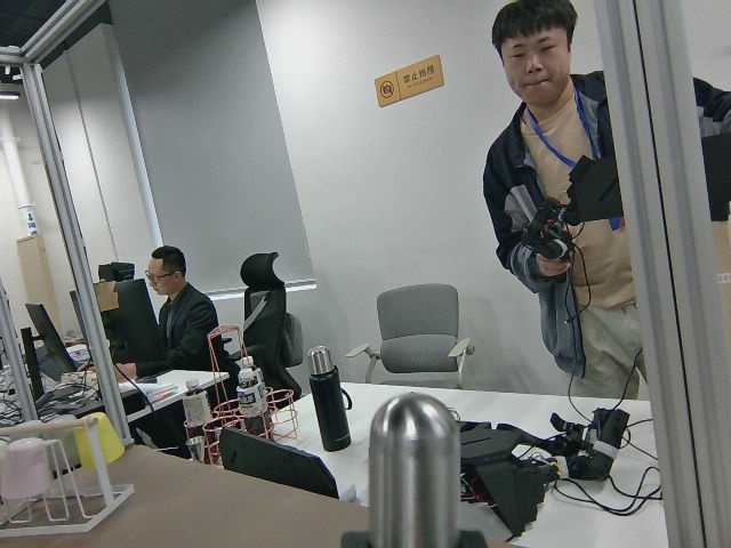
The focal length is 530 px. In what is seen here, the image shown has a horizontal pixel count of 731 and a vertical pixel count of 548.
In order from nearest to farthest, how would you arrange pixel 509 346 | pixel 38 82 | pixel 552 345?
pixel 38 82
pixel 552 345
pixel 509 346

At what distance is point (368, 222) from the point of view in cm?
305.7

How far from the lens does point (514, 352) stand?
2676 millimetres

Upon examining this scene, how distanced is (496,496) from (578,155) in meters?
0.920

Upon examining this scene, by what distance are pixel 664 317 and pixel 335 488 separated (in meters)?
0.600

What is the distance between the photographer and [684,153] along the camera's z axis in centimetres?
43.6

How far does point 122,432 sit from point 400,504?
1.279 meters

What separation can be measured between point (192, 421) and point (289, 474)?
17.20 inches

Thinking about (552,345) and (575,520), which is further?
(552,345)

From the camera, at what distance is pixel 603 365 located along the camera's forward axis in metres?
1.488

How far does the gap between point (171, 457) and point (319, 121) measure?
7.831ft

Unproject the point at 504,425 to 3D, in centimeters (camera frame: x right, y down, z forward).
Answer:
(26.5, 29.5, 101.8)

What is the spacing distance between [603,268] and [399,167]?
1.631 metres

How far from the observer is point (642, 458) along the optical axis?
3.137 feet

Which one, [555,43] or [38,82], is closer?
[38,82]

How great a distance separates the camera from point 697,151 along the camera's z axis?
0.435m

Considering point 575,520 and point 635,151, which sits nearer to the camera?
point 635,151

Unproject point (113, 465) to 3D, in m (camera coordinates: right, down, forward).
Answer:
(-0.555, 0.424, 1.157)

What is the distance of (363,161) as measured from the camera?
2998mm

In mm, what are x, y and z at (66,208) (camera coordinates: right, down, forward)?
(-667, -142, 1173)

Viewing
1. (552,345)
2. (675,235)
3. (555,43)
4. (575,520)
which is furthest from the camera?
(552,345)

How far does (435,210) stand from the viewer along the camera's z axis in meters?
2.784

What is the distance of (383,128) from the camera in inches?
113.34
